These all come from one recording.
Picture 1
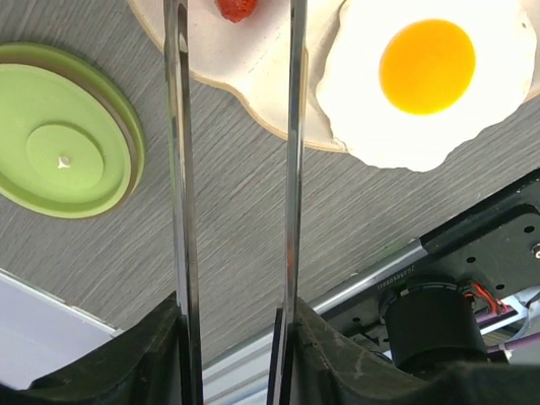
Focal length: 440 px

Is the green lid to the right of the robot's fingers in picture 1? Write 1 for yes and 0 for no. 0
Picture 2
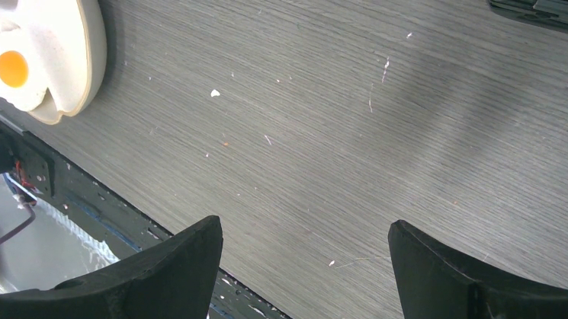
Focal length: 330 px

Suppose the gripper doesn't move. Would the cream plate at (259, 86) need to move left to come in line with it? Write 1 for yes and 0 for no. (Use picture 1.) 1
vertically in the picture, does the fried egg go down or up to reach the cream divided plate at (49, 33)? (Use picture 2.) up
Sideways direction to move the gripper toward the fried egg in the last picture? left
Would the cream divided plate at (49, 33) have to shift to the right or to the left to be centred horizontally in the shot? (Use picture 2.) right
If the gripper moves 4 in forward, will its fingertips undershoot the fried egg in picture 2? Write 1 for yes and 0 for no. 1
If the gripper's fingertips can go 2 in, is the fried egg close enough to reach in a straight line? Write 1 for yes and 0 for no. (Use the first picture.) 0
